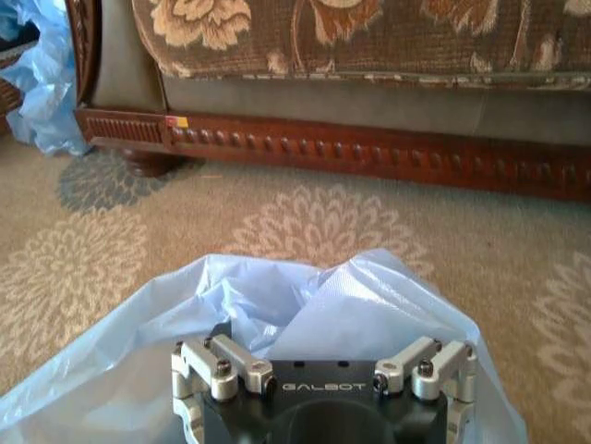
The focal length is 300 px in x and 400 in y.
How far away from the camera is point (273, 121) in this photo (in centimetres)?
65.7

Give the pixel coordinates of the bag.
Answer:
[305,323]

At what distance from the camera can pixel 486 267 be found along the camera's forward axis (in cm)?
59.5

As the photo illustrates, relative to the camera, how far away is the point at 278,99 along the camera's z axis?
62.7 centimetres

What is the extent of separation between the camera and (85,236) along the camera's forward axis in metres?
0.71

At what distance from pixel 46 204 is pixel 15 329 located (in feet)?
1.06

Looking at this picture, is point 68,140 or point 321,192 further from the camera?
point 68,140

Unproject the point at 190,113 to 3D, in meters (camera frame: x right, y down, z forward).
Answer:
(-0.250, -0.199, 0.693)

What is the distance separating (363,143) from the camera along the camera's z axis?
623 millimetres

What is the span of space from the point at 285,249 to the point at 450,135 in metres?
0.37

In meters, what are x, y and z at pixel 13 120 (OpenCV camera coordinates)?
(-0.918, -0.259, 0.961)

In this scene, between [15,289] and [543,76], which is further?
[15,289]

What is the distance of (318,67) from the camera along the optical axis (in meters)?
0.49

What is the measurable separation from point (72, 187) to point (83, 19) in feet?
1.21

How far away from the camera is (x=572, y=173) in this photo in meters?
0.56

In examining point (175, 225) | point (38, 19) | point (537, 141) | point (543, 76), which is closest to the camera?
point (543, 76)

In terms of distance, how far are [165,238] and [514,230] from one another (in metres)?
0.78

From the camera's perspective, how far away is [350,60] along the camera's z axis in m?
0.48
